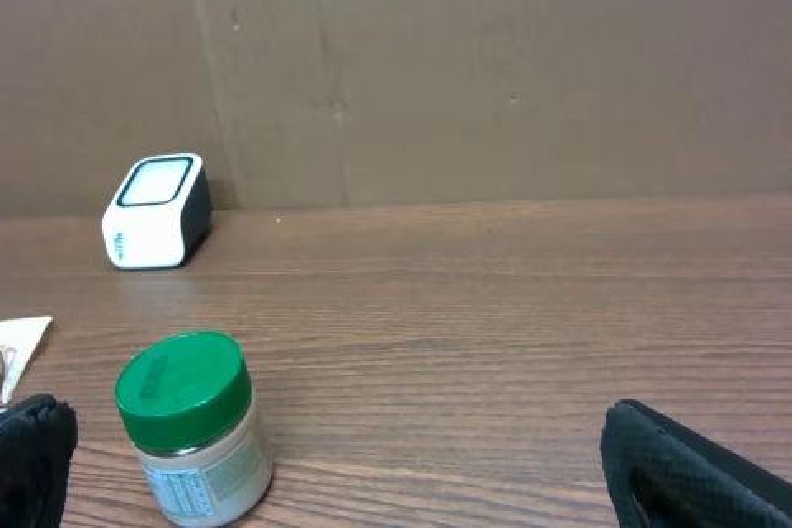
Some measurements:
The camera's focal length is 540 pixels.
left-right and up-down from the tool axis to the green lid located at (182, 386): 83 millimetres left and 110 millimetres down
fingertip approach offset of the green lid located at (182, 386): 135 millimetres
